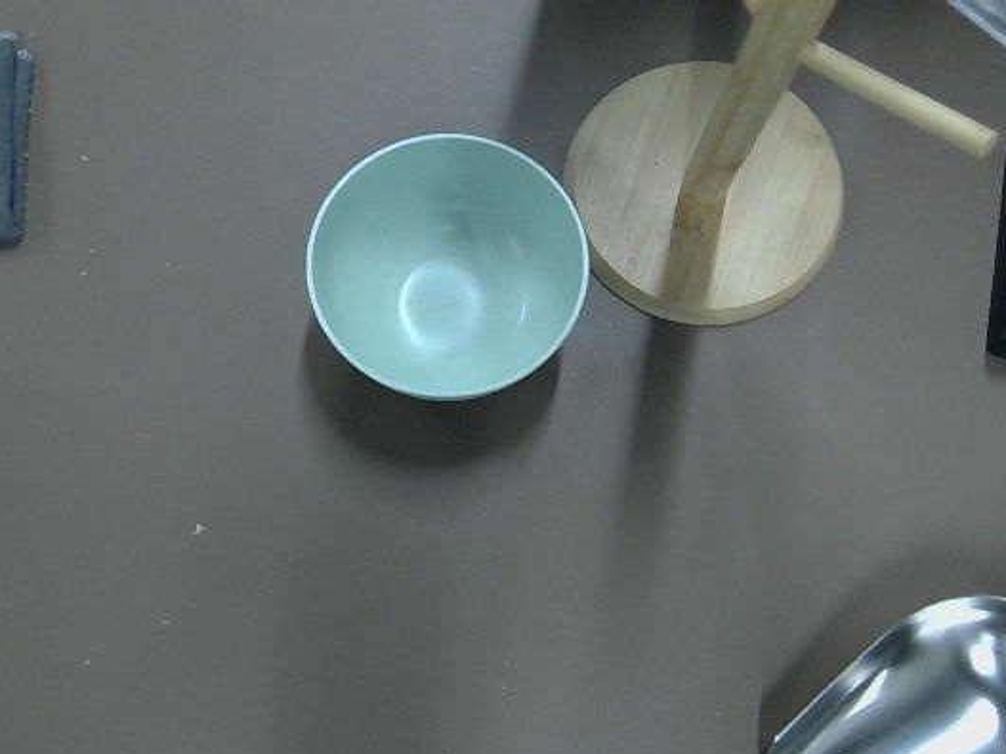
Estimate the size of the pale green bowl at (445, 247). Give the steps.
Actual size: about 13.3 cm
Opposite edges: (308, 266), (586, 266)
Size in the image = 586 - 308 = 278 px
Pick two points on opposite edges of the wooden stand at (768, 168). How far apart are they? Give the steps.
Actual size: about 13.0 cm
Opposite edges: (689, 63), (829, 249)
Size in the image = sqrt((829 - 689)^2 + (249 - 63)^2) = 233 px
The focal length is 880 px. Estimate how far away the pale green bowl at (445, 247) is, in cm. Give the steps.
Depth = focal length * actual size / size in the image = 880 * 13.3 / 278 = 42.1 cm
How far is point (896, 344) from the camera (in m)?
0.465
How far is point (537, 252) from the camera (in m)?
0.448
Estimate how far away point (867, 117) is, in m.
0.492
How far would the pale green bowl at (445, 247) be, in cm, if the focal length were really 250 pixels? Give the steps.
Depth = focal length * actual size / size in the image = 250 * 13.3 / 278 = 12.0 cm
